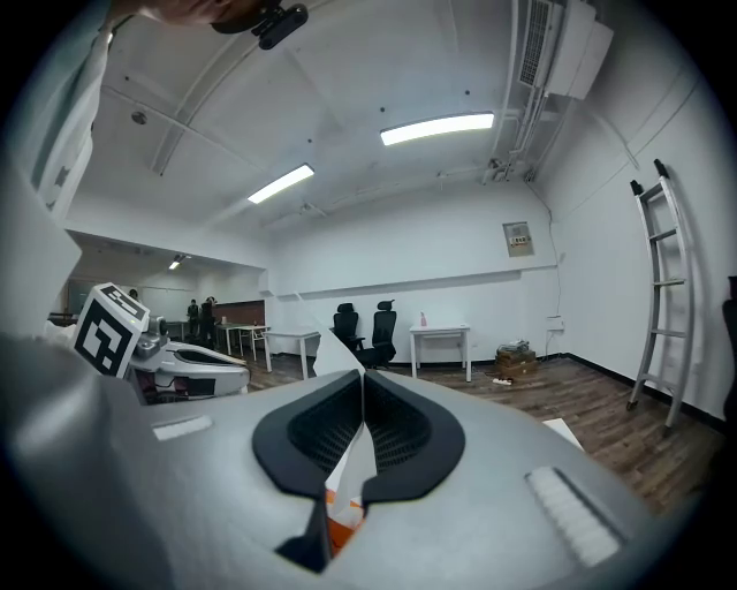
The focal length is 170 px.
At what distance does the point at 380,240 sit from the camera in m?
2.713

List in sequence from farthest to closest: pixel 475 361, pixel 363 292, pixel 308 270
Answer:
1. pixel 308 270
2. pixel 363 292
3. pixel 475 361

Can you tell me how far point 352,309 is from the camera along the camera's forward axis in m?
2.883

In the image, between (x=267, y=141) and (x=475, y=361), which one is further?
(x=475, y=361)

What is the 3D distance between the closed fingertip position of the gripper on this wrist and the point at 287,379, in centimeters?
279.1

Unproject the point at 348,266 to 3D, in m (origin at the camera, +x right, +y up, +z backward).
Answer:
(-0.339, 0.371, -2.913)

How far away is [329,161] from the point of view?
2.099 metres

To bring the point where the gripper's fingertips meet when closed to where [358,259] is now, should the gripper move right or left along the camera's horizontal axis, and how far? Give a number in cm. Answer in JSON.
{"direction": "left", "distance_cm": 15.3}

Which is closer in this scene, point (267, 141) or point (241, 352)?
point (267, 141)

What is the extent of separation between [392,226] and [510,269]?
6.110 feet

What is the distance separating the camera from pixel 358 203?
2.895m

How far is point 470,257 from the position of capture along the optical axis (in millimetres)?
2214

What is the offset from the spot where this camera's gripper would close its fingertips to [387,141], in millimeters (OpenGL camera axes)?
(193, 1481, -1271)

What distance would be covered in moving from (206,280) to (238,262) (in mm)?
3310

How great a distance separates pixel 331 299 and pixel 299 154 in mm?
2336

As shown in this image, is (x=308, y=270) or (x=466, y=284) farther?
(x=308, y=270)

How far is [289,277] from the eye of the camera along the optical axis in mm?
3408

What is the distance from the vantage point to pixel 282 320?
3.483m

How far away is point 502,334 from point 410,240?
1.923 metres

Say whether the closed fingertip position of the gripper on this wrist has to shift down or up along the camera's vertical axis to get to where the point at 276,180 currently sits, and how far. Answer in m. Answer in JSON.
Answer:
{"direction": "up", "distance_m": 1.354}

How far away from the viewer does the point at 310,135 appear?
1.663m

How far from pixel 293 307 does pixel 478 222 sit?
11.887ft

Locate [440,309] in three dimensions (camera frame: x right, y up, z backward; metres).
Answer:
(1.047, -0.303, -2.397)

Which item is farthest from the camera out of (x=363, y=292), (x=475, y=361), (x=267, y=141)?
(x=363, y=292)

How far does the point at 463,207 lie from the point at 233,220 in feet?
13.134

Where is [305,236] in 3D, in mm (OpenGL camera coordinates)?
(-1255, 1038, -3290)

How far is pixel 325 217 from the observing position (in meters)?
3.135
